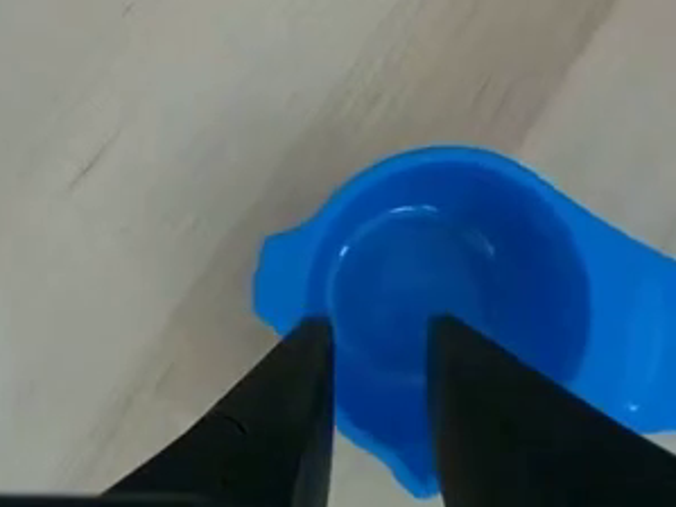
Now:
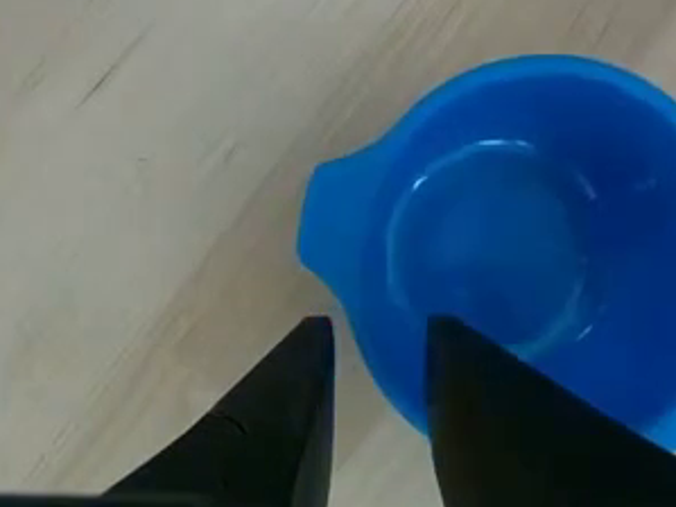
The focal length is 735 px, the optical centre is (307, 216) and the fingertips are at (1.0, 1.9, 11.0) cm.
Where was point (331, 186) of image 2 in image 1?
[276, 255]
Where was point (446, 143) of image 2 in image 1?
[370, 212]
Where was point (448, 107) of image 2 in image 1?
[367, 186]
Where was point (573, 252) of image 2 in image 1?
[473, 292]
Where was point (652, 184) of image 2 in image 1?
[530, 243]
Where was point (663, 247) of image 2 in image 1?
[543, 291]
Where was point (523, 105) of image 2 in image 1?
[429, 183]
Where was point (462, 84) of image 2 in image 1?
[380, 171]
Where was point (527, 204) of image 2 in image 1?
[437, 258]
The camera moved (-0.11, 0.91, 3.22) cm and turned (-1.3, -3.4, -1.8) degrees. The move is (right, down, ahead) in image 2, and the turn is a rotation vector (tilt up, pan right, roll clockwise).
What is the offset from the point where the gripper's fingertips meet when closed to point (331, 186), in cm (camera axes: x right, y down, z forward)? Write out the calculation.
In image 1: (276, 255)
Lens distortion: small
With the camera's turn undone = (276, 255) rotated by (1.3, 3.4, 1.8) degrees = (319, 238)
Disparity in y = 238 - 186 = 52 px
Pixels from centre = 238 - 216 = 22 px
Depth = (focal length * move down - pixels from centre * move ahead) / disparity = (735 * 0.91 - 22 * 3.22) / 52 = (668.85 - 70.84) / 52 = 598.01 / 52 = 11.5 cm
Right of the camera = (x - centre x) * depth / focal length = (331 - 307) * 11.5 / 735 = 0.4 cm
Down from the camera = (y - centre y) * depth / focal length = (186 - 216) * 11.5 / 735 = -0.5 cm
From the fingertips = (right, down, depth) - fingertips = (0.4, -0.5, 11.5) - (1.0, 1.9, 11.0) = (-0.6, -2.4, 0.5) cm
Between the fingers? no
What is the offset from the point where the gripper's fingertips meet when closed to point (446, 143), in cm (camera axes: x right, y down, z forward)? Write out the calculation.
In image 1: (370, 212)
Lens distortion: small
With the camera's turn undone = (370, 212) rotated by (1.3, 3.4, 1.8) degrees = (415, 198)
Disparity in y = 198 - 143 = 55 px
Pixels from centre = 198 - 216 = -18 px
Depth = (focal length * move down - pixels from centre * move ahead) / disparity = (735 * 0.91 - (-18) * 3.22) / 55 = (668.85 - (-57.96)) / 55 = 726.81 / 55 = 13.2 cm
Right of the camera = (x - centre x) * depth / focal length = (446 - 307) * 13.2 / 735 = 2.5 cm
Down from the camera = (y - centre y) * depth / focal length = (143 - 216) * 13.2 / 735 = -1.3 cm
From the fingertips = (right, down, depth) - fingertips = (2.5, -1.3, 13.2) - (1.0, 1.9, 11.0) = (1.5, -3.2, 2.2) cm
Between the fingers? no
